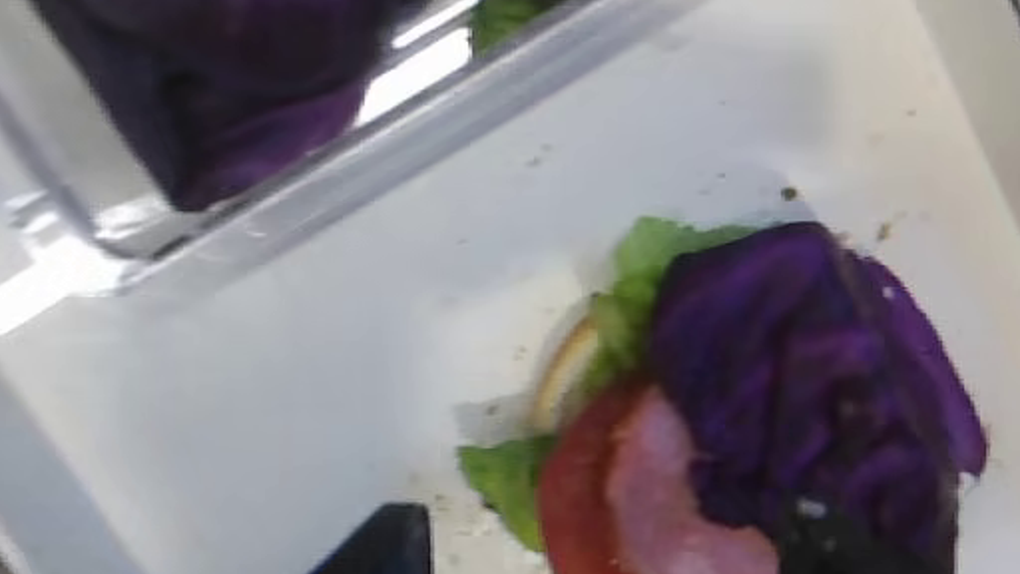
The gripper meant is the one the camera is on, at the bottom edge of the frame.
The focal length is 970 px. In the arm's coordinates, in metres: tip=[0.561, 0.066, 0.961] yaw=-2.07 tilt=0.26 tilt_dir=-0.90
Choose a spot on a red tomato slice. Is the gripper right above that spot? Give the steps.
Red tomato slice: at (582, 543)
Going straight down, the gripper lands at: (553, 410)
Offset right in the picture ≈ 0.005 m
Offset up in the picture ≈ -0.026 m
Picture right, in the arm's axes = (cos(yaw), sin(yaw)) = (cos(-2.07), sin(-2.07)) = (-0.479, -0.878)
Picture up, in the arm's axes = (-sin(yaw), cos(yaw)) = (0.878, -0.479)
Move = offset right × picture right + offset up × picture up = 0.005 × (-0.479, -0.878) + (-0.026) × (0.878, -0.479) = (-0.025, 0.008) m
Goal = tip + move = (0.561, 0.066) + (-0.025, 0.008) = (0.536, 0.074) m
Distance to move = √((-0.025)² + 0.008²) = 0.026 m
Lined up (within 0.02 m)? 0.026 ≥ 0.02, so no
